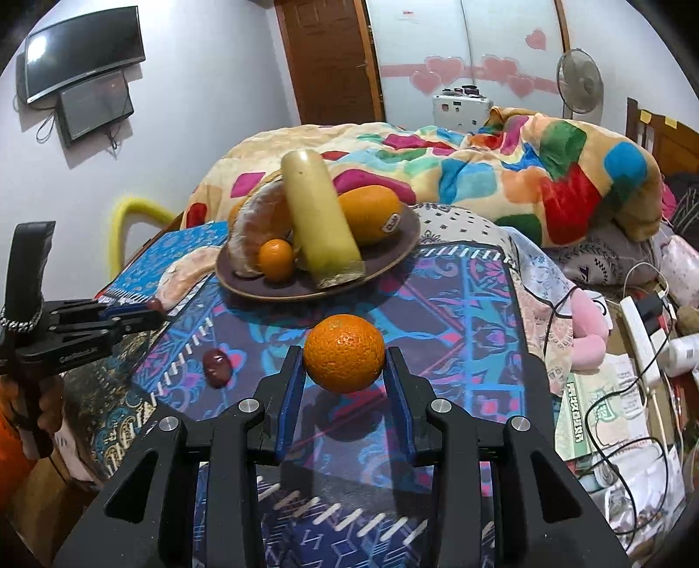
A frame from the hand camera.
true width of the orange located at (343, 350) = 0.034 m.
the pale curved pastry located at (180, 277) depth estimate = 0.249 m.
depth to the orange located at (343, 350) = 0.104 m.
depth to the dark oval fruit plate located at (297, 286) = 0.208 m.
